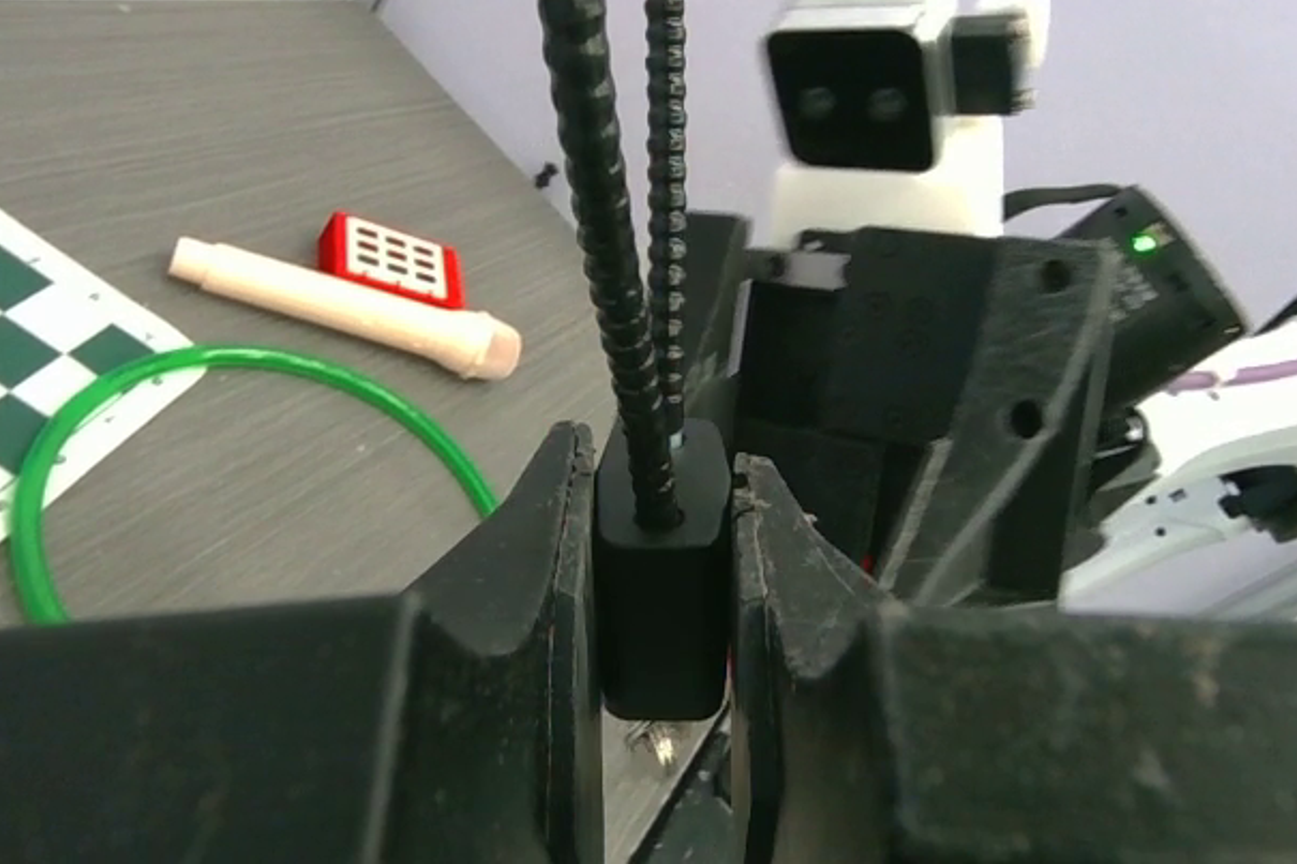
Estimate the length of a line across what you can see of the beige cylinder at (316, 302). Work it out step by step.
True span ≈ 23.1 cm
Opposite edges: (169, 264), (518, 356)
Span in pixels = √((518 - 169)² + (356 - 264)²) = 361 px
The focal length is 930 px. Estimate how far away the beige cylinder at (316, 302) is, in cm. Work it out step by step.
Depth = focal length · true span / span in pixels = 930 · 23.1 / 361 = 59.5 cm
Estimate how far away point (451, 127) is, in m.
0.891
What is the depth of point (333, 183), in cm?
73.4
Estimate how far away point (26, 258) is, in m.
0.528
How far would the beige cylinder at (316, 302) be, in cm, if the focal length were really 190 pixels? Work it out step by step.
Depth = focal length · true span / span in pixels = 190 · 23.1 / 361 = 12.2 cm
